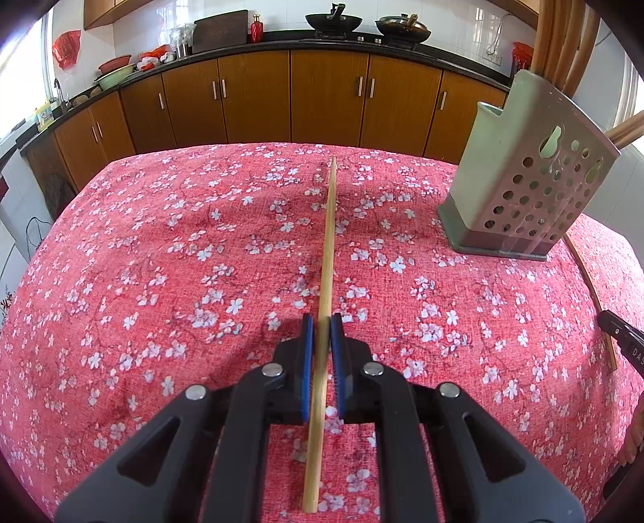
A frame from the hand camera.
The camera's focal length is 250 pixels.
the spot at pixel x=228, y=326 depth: 12.3 centimeters
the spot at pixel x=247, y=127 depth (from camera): 116.7 centimeters
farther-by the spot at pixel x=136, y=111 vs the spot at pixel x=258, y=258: 85.0 centimeters
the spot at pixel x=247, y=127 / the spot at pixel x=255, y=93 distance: 20.7 centimeters
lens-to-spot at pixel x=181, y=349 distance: 11.1 centimeters
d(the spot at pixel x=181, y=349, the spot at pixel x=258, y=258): 7.4 centimeters
